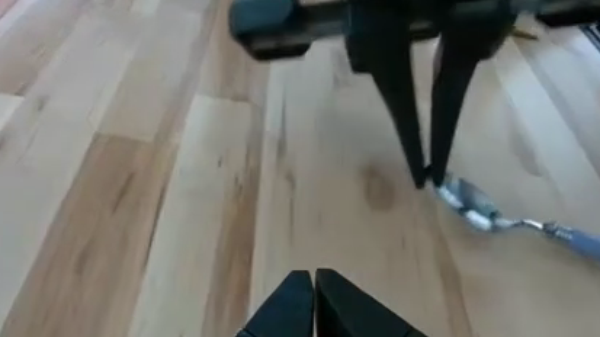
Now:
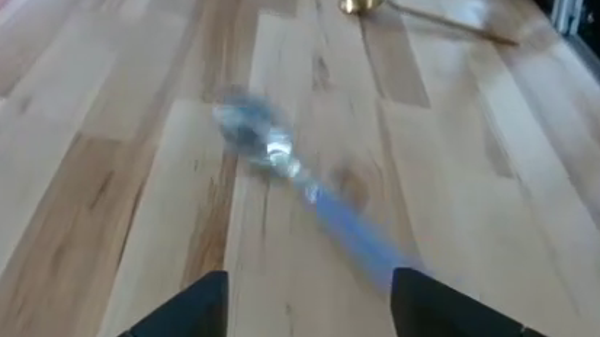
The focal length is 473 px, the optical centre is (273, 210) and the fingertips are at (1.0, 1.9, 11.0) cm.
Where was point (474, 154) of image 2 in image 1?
[500, 151]
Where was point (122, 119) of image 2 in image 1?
[142, 117]
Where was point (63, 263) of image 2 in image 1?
[87, 267]
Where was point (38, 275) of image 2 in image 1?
[63, 279]
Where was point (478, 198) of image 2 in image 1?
[508, 196]
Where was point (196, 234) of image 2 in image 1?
[223, 236]
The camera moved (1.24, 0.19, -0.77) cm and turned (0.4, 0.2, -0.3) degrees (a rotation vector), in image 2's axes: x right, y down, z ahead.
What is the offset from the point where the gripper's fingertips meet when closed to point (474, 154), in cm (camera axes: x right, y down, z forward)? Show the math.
Match in image 1: (500, 151)
Lens distortion: small
Without the rotation = (500, 151) rotated by (-0.4, -0.2, 0.3) degrees = (498, 156)
Parallax in x = 498 − 474 = 24 px
Pixels from centre = 498 − 273 = 225 px
Depth = (focal length × move right − pixels from centre × move ahead) ÷ parallax = (473 × 1.24 − 225 × (-0.77)) ÷ 24 = (586.52 − (-173.25)) ÷ 24 = 759.77 ÷ 24 = 31.7 cm
Right of the camera = (x − centre x) × depth ÷ focal length = (474 − 273) × 31.7 ÷ 473 = 13.5 cm
Down from the camera = (y − centre y) × depth ÷ focal length = (154 − 210) × 31.7 ÷ 473 = -3.8 cm
Offset = (right, down, depth) − fingertips = (13.5, -3.8, 31.7) − (1.0, 1.9, 11.0) = (12.5, -5.7, 20.7) cm
Is that point where the fingertips would close? no
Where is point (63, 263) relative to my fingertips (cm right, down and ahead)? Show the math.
Match in image 1: (87, 267)
Lens distortion: small
Without the rotation = (87, 267) rotated by (-0.4, -0.2, 0.3) degrees = (85, 269)
Parallax in x = 85 − 63 = 22 px
Pixels from centre = 85 − 273 = -188 px
Depth = (focal length × move right − pixels from centre × move ahead) ÷ parallax = (473 × 1.24 − (-188) × (-0.77)) ÷ 22 = (586.52 − 144.76) ÷ 22 = 441.76 ÷ 22 = 20.1 cm
Right of the camera = (x − centre x) × depth ÷ focal length = (63 − 273) × 20.1 ÷ 473 = -8.9 cm
Down from the camera = (y − centre y) × depth ÷ focal length = (263 − 210) × 20.1 ÷ 473 = 2.3 cm
Offset = (right, down, depth) − fingertips = (-8.9, 2.3, 20.1) − (1.0, 1.9, 11.0) = (-9.9, 0.4, 9.1) cm
Is that point where the fingertips would close? no
